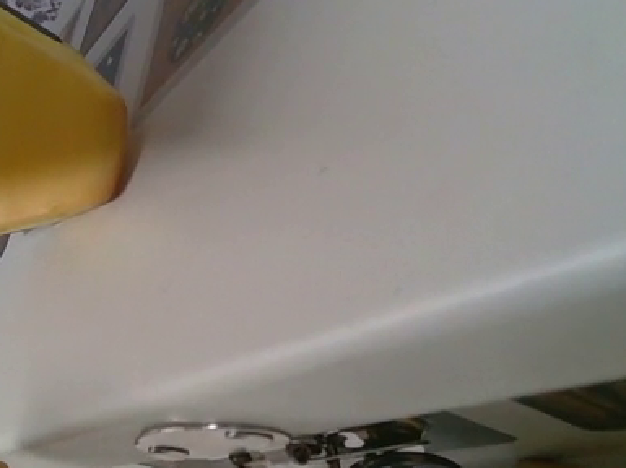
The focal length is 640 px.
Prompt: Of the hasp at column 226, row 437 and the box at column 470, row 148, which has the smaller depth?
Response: The box

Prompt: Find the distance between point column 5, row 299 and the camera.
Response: 12.4 cm

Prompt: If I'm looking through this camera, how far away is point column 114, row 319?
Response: 7.6 cm

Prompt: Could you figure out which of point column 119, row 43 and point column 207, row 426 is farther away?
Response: Point column 119, row 43

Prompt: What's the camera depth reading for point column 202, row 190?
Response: 7.0 cm

